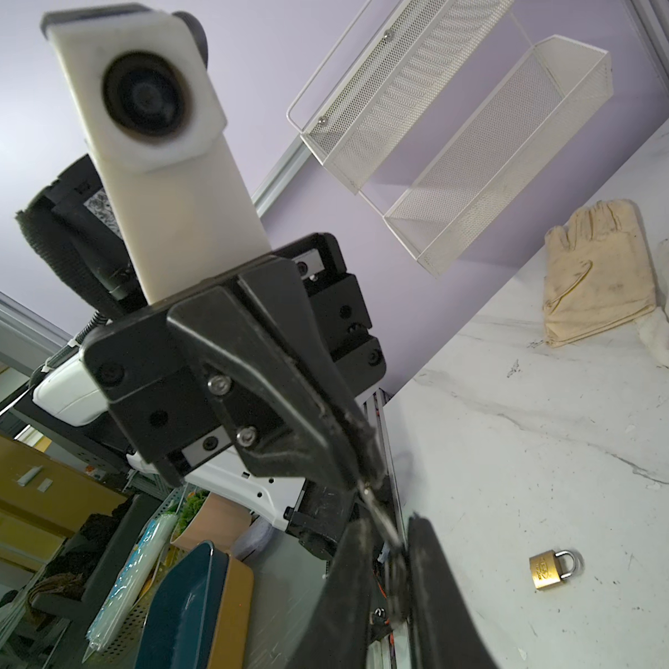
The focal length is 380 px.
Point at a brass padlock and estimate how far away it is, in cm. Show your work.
Location: (548, 575)
Edge pixels: (531, 575), (576, 558)
Span in the image = sqrt((576 - 531)**2 + (575 - 558)**2) = 48 px
Real span ~ 4.1 cm
Depth = focal length * real span / span in the image = 380 * 4.1 / 48 = 32.5 cm
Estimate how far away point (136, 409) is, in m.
0.135
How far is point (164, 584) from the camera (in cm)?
70.9
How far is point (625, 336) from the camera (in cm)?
42.3
